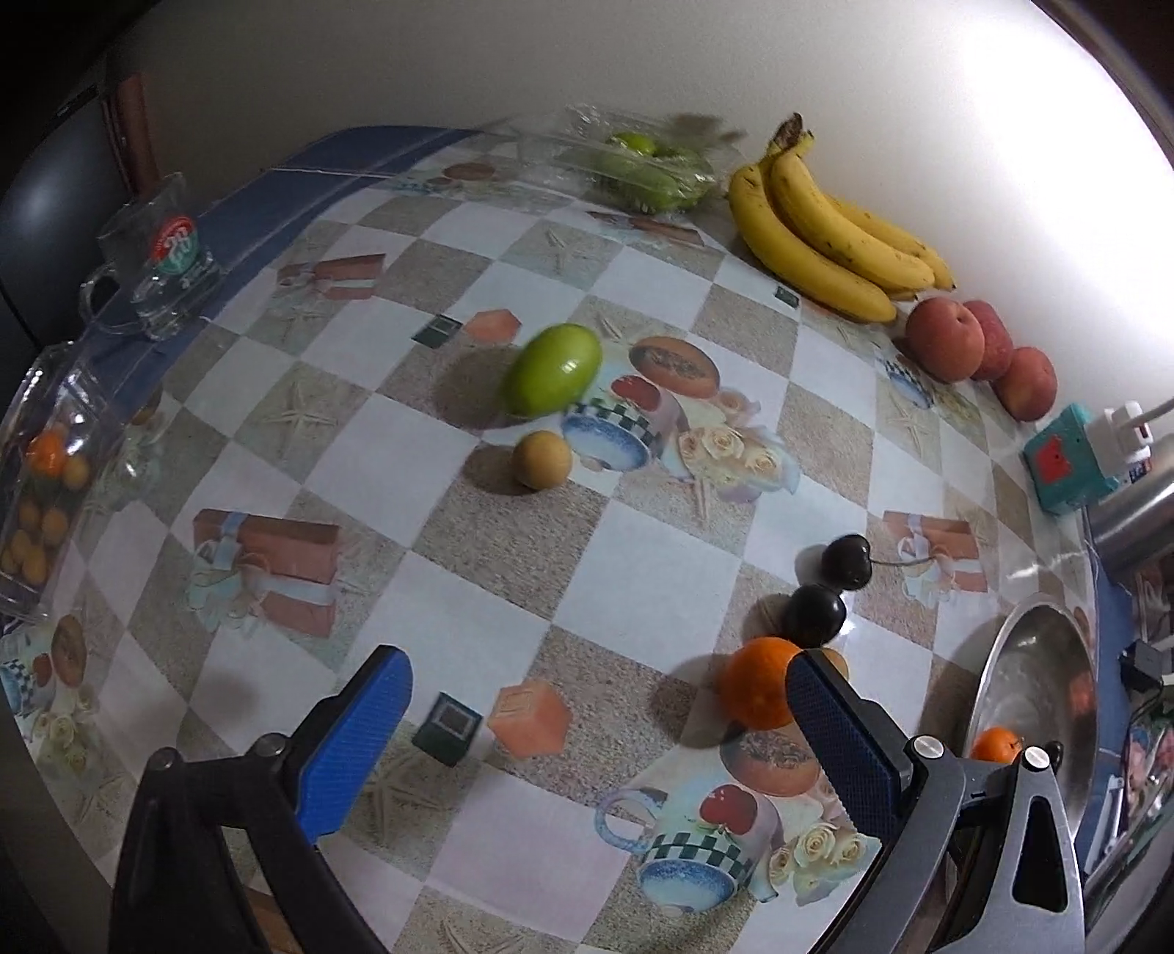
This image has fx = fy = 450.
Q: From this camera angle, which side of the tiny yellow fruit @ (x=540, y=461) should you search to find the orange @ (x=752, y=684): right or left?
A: Right.
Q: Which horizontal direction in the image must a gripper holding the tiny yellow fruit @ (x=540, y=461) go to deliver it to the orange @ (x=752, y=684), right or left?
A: Right.
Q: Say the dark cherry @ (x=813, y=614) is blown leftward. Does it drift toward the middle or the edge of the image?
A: The middle.
